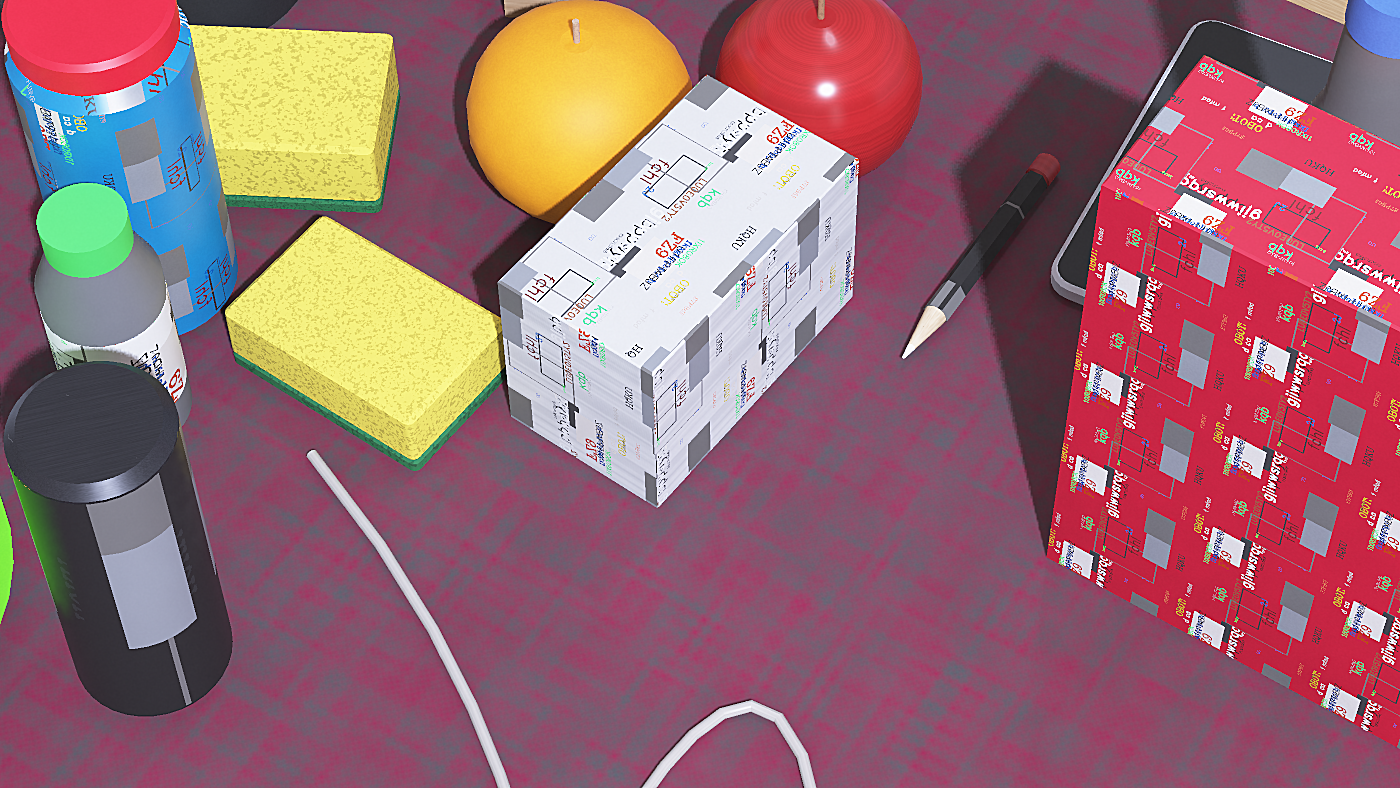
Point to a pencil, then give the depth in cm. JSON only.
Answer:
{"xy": [985, 248], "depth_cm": 113.5}

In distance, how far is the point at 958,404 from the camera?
1.105 m

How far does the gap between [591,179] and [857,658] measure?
0.200m

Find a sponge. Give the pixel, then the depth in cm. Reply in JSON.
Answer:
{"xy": [368, 342], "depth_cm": 108.5}

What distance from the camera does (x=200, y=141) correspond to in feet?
3.488

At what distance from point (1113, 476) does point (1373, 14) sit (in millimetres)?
183

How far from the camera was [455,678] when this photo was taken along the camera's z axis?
3.396 feet

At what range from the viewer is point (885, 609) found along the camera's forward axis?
1054 mm

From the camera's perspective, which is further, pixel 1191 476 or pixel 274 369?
pixel 274 369

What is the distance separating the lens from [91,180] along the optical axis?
41.17 inches

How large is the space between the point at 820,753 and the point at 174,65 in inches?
12.32

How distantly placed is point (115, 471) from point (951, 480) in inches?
12.09

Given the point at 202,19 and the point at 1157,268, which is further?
the point at 202,19

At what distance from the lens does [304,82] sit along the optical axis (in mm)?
1150

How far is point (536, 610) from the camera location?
3.462 feet

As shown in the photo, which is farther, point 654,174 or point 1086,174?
point 1086,174

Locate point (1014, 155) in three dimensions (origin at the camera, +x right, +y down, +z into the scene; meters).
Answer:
(0.119, -0.090, 1.174)

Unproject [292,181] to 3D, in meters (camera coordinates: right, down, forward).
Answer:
(-0.151, -0.079, 1.147)

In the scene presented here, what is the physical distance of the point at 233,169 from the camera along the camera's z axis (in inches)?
45.02
